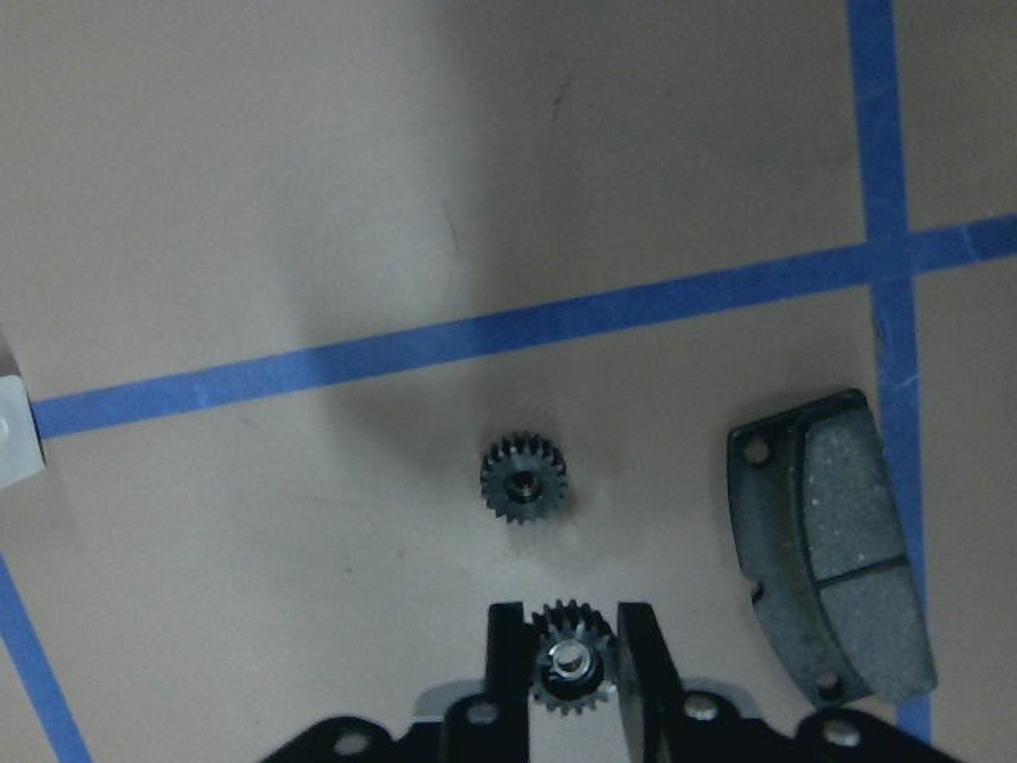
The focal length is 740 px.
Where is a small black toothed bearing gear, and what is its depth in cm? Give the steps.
Pixel: (525, 484)
Opposite edges: (516, 433), (529, 519)
Size in pixels = sqrt((529 - 516)^2 + (519 - 433)^2) = 87 px
Actual size ≈ 2.2 cm
Distance from the camera = focal length * actual size / size in pixels = 740 * 2.2 / 87 = 18.7 cm
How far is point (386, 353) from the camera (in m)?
0.178
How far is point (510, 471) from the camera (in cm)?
18.2
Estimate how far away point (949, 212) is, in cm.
17.1
